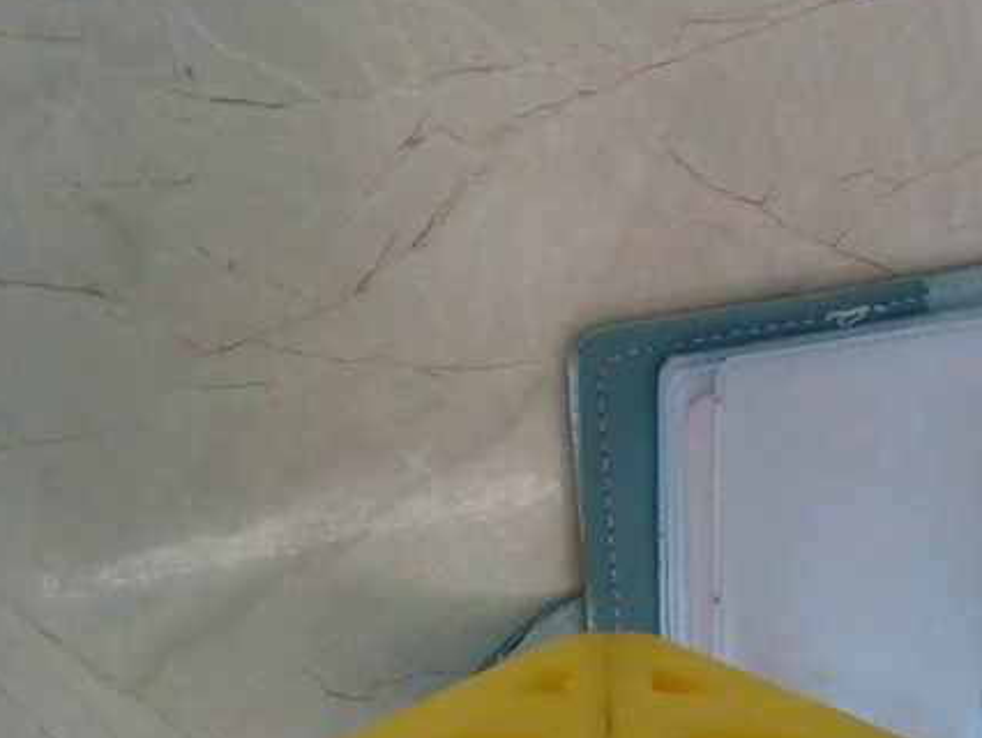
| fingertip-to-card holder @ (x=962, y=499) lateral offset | Right 5.8cm |
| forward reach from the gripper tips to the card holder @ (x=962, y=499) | 5.2cm |
